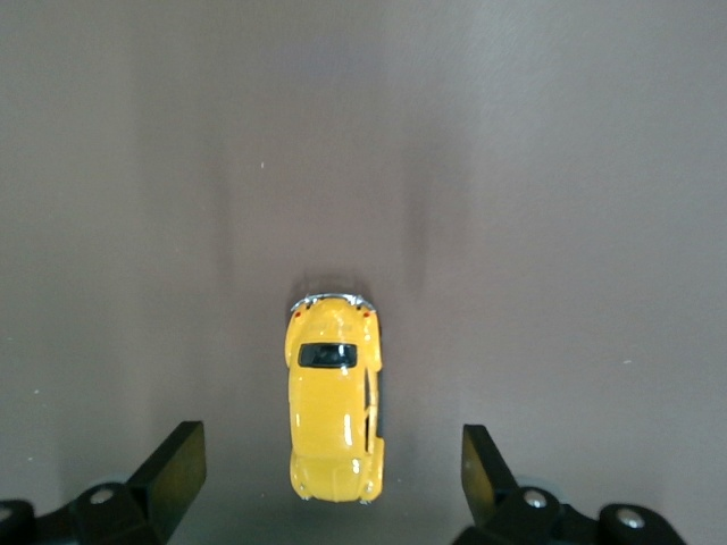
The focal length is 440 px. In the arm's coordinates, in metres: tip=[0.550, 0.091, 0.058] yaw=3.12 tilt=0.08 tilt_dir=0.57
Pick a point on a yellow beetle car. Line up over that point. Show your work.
Yellow beetle car: at (335, 396)
Going straight down, the gripper lands at: (345, 398)
Error right in the image ≈ -0.005 m
Error up in the image ≈ 0.001 m
Image right, in the arm's axes = (cos(yaw), sin(yaw)) = (cos(3.12), sin(3.12)) = (-1.000, 0.022)
Image up, in the arm's axes = (-sin(yaw), cos(yaw)) = (-0.022, -1.000)
Move = error right × image right + error up × image up = -0.005 × (-1.000, 0.022) + 0.001 × (-0.022, -1.000) = (0.005, -0.001) m
Goal = tip + move = (0.550, 0.091) + (0.005, -0.001) = (0.555, 0.090) m
Distance to move = √(0.005² + (-0.001)²) = 0.005 m
Lined up to begin with (within 0.02 m)? 0.005 < 0.02, so yes
